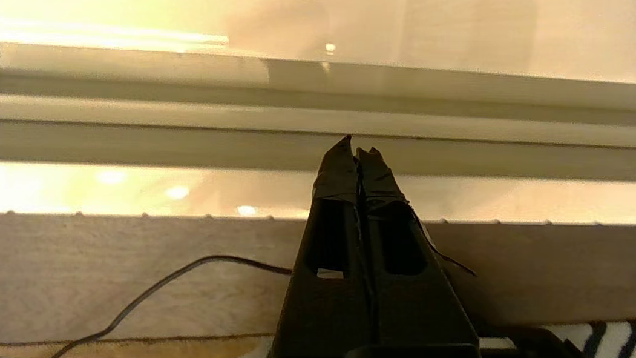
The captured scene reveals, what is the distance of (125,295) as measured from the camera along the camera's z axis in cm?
60.9

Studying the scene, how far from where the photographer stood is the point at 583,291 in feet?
2.310

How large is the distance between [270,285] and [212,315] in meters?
0.109

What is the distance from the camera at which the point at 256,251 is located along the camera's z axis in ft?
1.984

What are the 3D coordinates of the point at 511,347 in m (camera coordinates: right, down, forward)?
(0.220, 0.192, 0.450)

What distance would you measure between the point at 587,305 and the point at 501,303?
173mm

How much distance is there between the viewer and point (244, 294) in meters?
0.627

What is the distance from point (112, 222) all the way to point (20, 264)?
15.5cm

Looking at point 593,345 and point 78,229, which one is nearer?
point 78,229

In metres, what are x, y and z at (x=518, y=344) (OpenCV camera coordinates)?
(0.230, 0.191, 0.453)

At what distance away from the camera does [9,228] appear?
0.554 metres

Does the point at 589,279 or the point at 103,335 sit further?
the point at 589,279

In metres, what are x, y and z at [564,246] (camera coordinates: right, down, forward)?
(0.419, 0.114, 0.669)

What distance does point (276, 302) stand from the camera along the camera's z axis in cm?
64.0

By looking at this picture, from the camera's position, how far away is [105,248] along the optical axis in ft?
1.900

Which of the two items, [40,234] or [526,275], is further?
[526,275]

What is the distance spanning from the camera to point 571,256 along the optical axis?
2.222ft

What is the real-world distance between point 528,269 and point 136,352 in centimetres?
67.0

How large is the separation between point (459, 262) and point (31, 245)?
658 mm

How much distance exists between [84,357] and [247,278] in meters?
0.302

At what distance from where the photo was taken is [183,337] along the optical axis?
0.641 metres
